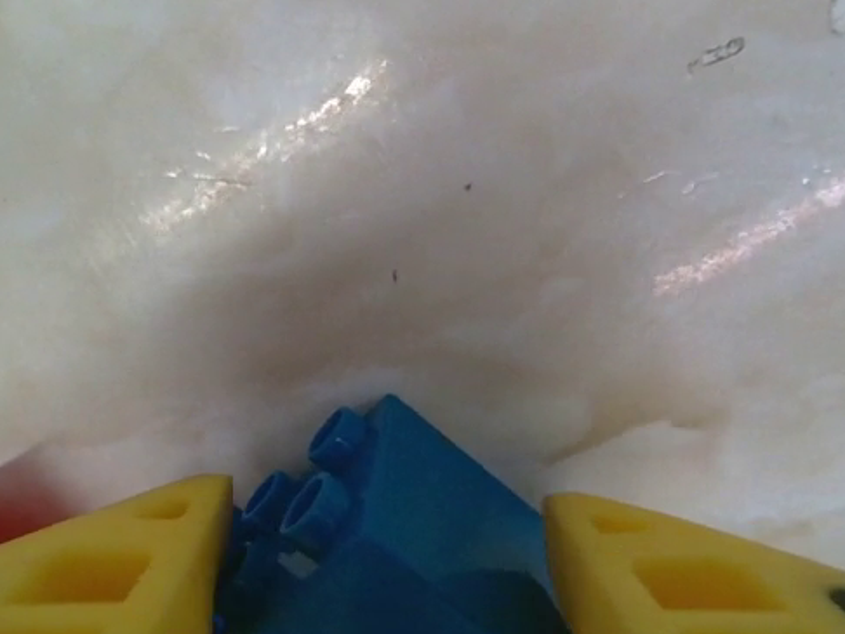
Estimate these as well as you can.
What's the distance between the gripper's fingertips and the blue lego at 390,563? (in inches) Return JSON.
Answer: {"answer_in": 0.7}
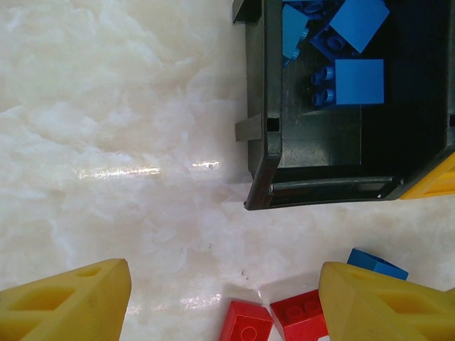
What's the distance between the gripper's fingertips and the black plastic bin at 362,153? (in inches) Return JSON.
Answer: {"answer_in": 7.6}
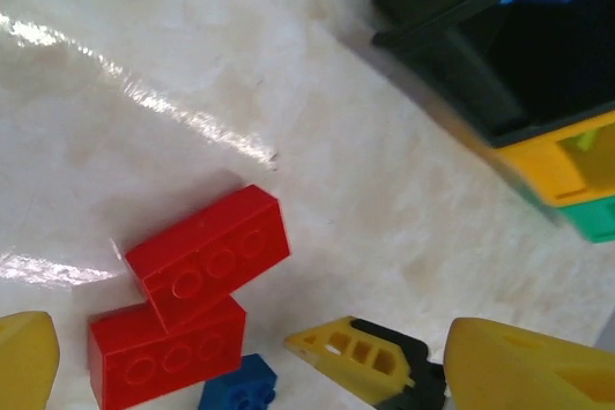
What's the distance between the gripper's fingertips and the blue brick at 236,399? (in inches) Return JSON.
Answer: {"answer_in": 5.8}
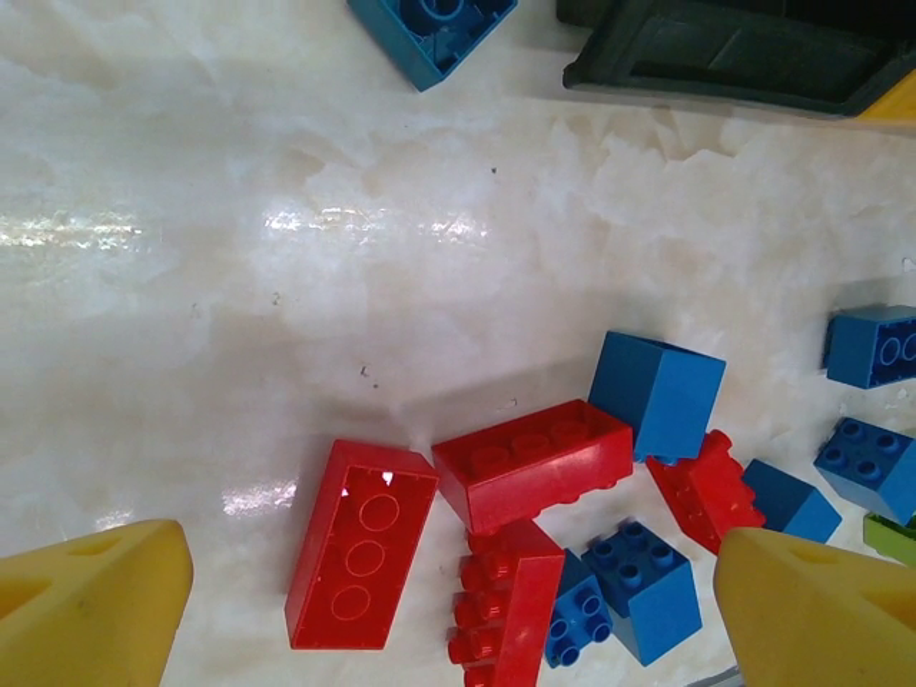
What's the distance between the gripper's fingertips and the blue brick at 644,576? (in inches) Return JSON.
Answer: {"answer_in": 6.3}
